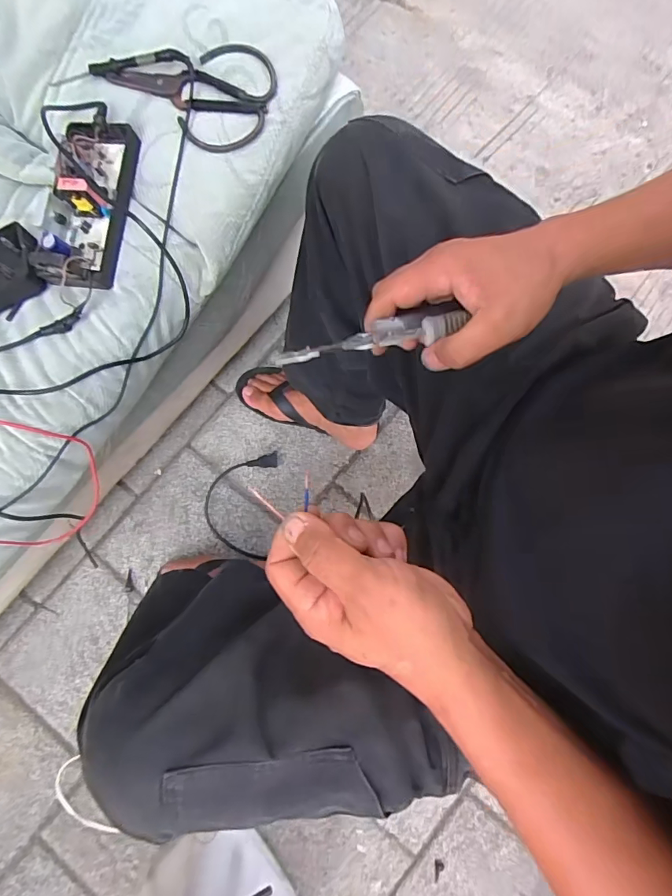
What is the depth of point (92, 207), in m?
0.47
